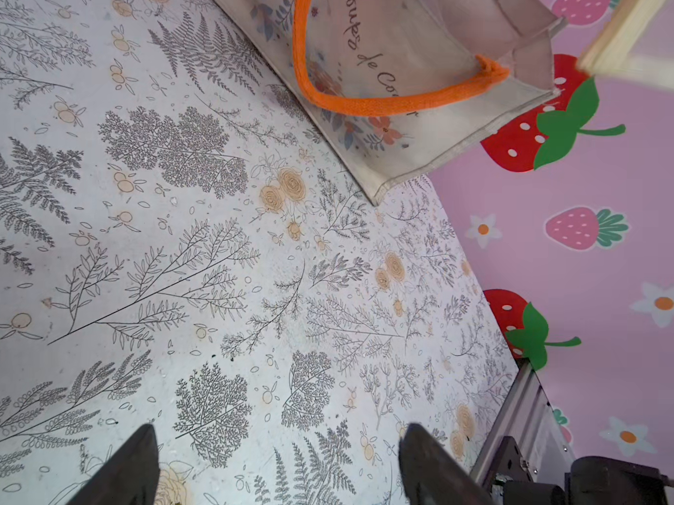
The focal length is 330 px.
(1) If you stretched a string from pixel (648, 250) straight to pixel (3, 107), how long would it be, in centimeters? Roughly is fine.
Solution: Approx. 75 centimetres
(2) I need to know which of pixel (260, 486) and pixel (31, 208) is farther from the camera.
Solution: Pixel (260, 486)
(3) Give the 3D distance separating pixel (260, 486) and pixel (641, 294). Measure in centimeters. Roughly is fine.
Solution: Approx. 60 centimetres
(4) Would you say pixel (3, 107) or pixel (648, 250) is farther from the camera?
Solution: Pixel (648, 250)
